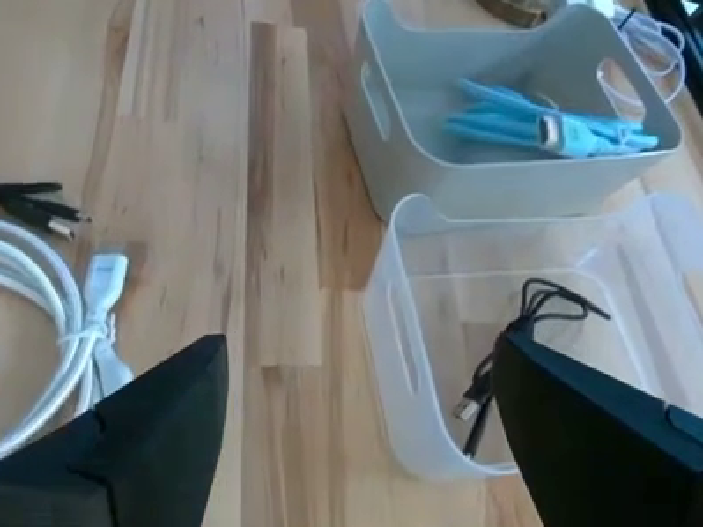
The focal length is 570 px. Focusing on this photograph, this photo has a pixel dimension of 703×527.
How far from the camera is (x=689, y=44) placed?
0.565 metres

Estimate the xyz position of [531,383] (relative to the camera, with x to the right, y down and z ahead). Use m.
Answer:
(0.028, 0.019, 0.093)

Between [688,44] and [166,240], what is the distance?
0.529m

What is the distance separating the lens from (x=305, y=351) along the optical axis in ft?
1.064

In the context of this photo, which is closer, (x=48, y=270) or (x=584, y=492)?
(x=584, y=492)

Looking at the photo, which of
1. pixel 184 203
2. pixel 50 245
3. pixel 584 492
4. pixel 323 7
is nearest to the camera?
pixel 584 492

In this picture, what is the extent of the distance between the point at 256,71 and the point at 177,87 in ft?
0.201

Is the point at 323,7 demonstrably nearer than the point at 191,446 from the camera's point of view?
No

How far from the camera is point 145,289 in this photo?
0.316m

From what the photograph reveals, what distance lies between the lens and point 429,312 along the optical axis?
356 mm

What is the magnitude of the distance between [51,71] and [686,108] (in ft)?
1.749

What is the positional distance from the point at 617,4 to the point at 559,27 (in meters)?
0.206

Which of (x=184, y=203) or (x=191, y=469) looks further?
(x=184, y=203)

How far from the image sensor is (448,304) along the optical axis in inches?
14.28

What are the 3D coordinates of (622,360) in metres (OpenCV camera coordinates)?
(0.174, 0.062, 0.378)

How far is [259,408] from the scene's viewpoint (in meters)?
0.302

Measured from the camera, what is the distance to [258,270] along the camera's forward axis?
13.43 inches

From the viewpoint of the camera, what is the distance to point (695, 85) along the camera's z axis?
549 millimetres

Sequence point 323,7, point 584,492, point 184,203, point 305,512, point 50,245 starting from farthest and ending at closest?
point 323,7 > point 184,203 > point 50,245 > point 305,512 > point 584,492

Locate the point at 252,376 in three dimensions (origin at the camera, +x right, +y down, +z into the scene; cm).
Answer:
(-5.4, 6.1, 30.9)

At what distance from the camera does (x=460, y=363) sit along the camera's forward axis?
0.345 metres

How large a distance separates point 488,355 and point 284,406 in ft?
0.416

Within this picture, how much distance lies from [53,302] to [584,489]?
273 mm
